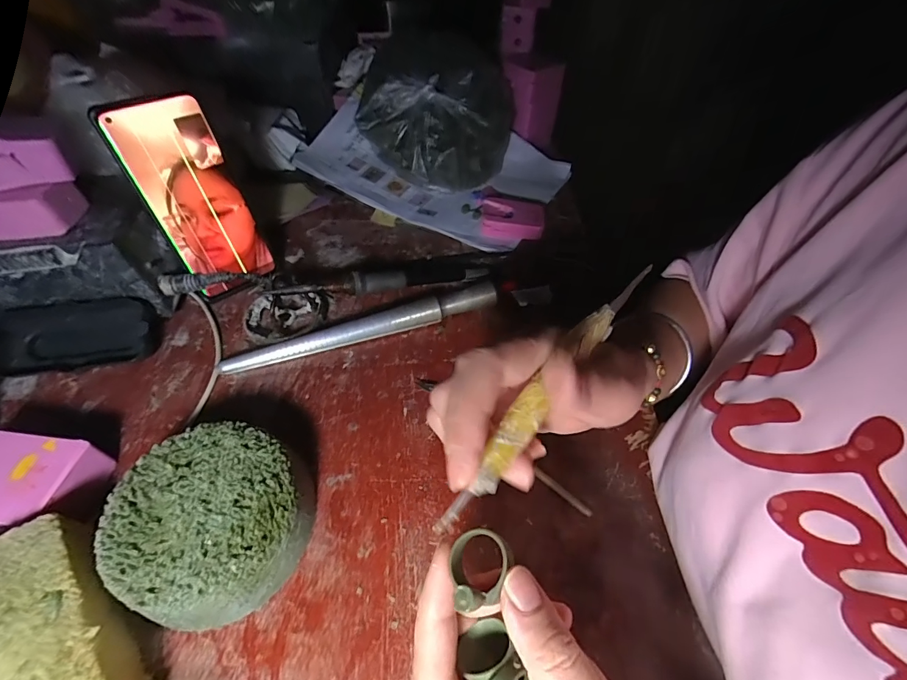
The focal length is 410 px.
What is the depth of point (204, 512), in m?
0.22
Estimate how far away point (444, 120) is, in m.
0.43
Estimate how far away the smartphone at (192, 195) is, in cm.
34.4
